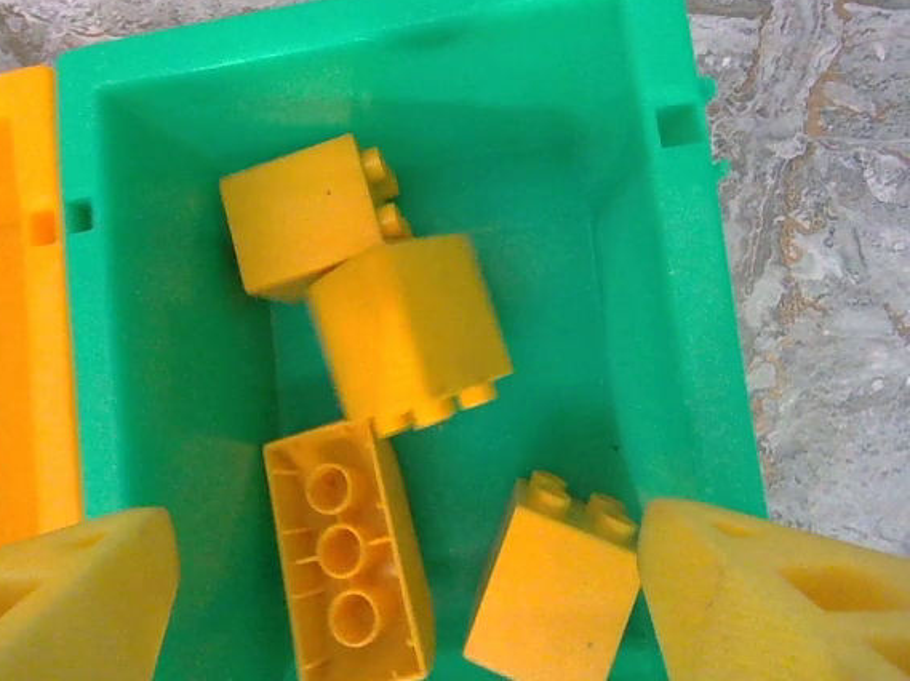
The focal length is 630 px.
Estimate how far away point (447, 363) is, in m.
0.148
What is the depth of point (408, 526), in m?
0.173
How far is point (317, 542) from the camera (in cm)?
16.3
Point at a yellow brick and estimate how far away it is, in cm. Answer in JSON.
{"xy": [563, 581], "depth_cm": 14.3}
